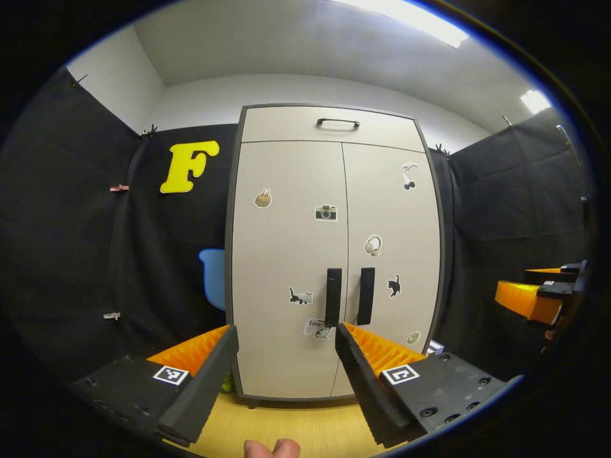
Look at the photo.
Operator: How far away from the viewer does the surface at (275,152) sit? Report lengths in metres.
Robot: Maybe 0.473 m.
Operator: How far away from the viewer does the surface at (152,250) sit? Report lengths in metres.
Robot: Maybe 0.743 m.
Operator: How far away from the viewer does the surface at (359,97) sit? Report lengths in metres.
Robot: Maybe 1.132 m.
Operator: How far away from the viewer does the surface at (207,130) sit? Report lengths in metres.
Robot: Maybe 0.897 m.
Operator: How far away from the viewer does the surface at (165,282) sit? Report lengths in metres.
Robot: Maybe 0.748 m.
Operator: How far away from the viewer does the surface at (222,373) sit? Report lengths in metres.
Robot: Maybe 0.088 m.
